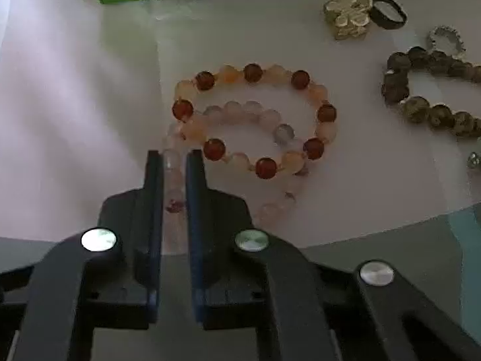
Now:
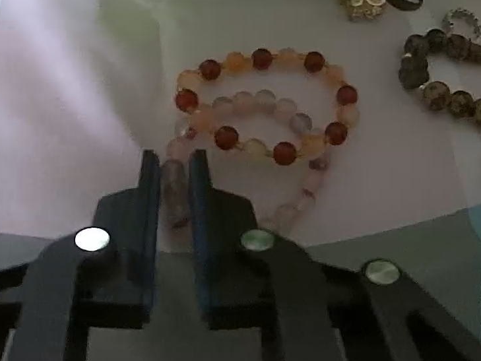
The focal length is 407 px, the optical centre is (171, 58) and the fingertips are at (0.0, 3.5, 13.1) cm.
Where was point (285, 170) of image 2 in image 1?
[267, 181]
